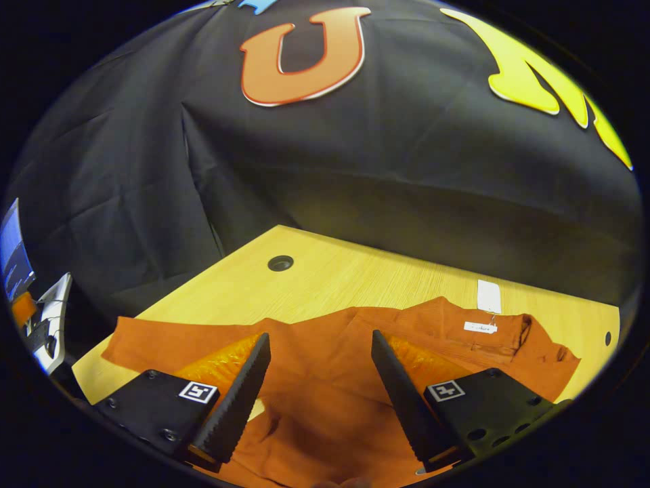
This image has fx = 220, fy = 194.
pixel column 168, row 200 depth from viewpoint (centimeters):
48
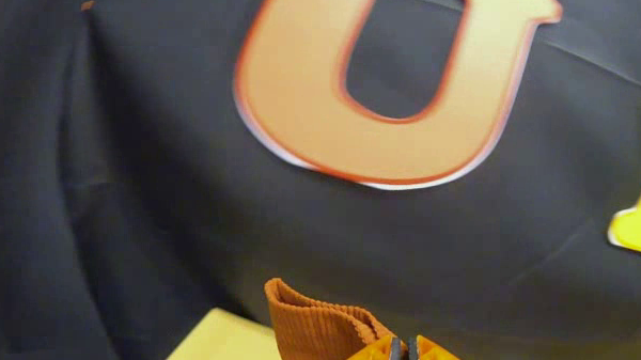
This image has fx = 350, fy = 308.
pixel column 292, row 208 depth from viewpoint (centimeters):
37
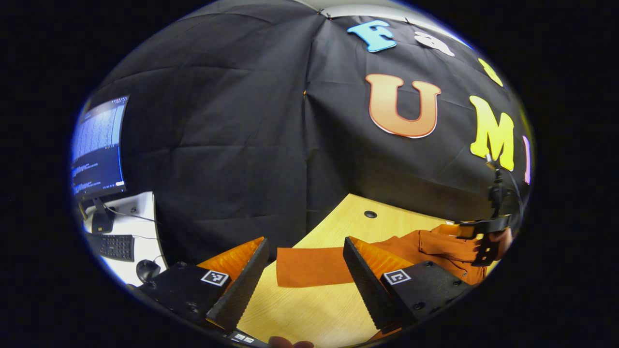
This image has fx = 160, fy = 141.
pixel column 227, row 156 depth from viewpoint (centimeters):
54
